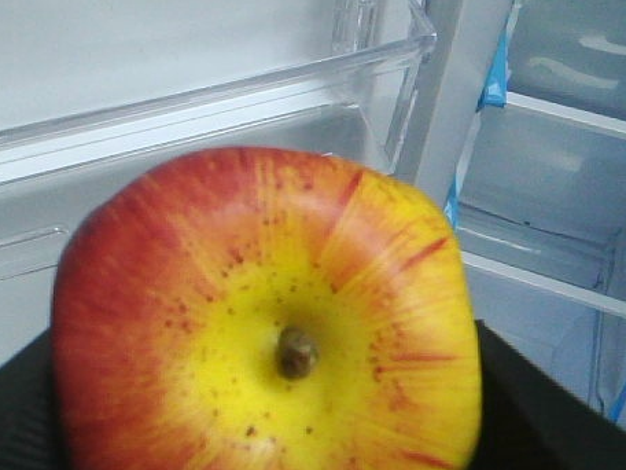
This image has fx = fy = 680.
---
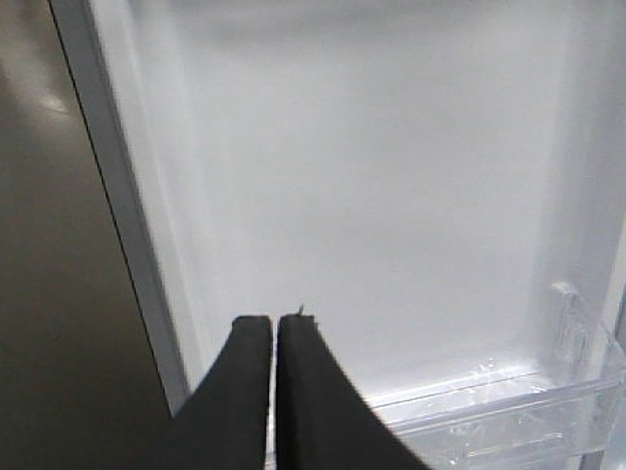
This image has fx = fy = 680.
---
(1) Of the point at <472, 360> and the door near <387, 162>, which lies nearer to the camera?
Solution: the door near <387, 162>
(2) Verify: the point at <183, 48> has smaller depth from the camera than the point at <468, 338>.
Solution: yes
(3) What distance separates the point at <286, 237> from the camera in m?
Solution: around 0.441 meters
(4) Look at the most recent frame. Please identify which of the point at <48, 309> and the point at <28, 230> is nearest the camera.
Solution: the point at <48, 309>
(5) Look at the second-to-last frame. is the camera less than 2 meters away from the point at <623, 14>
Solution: yes
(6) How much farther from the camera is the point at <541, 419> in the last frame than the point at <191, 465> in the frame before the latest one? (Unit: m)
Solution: 0.396 meters
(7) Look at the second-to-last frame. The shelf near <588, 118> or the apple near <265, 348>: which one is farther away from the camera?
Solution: the shelf
